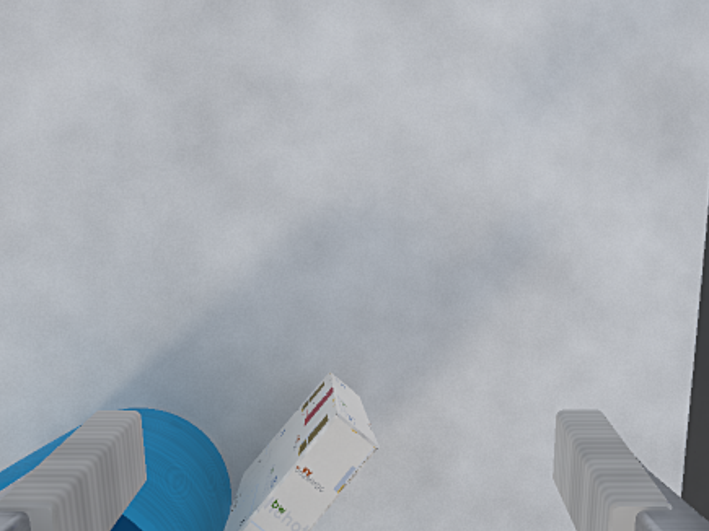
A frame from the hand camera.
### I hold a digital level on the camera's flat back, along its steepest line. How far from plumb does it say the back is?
86 deg

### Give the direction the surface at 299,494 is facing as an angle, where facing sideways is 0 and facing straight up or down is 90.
90 deg

